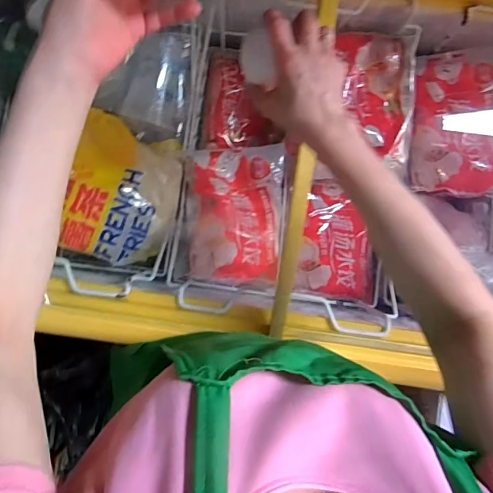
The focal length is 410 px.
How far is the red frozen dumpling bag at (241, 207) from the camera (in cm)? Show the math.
Edge pixels: (235, 149), (235, 286)
Physical span ≈ 23.1 cm
Span in the image = 286 - 149 = 137 px
Depth = focal length · physical span / span in the image = 410 · 23.1 / 137 = 69.1 cm
